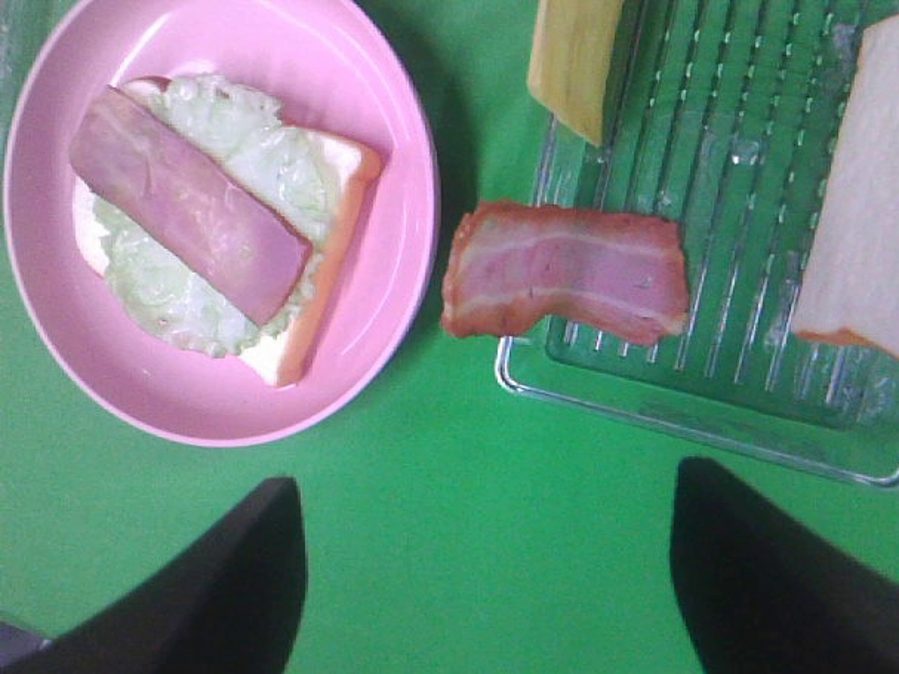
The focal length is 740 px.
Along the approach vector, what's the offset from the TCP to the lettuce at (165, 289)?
20.6 centimetres
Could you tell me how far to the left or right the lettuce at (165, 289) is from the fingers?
12.8 centimetres left
